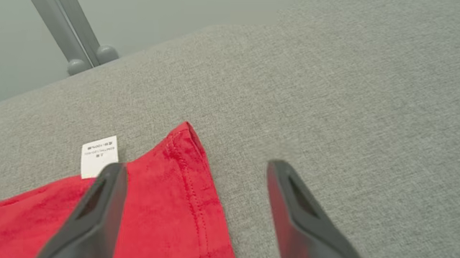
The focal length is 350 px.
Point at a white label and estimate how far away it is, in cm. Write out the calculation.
Location: (99, 151)
Endpoints: (81, 158), (118, 155)
Size in the image = sqrt((118 - 81)^2 + (158 - 155)^2) = 37 px
Physical size: about 2.8 cm
Depth = focal length * physical size / size in the image = 350 * 2.8 / 37 = 26.5 cm
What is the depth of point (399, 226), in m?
0.176
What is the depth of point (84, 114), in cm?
31.4
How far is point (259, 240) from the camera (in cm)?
18.8
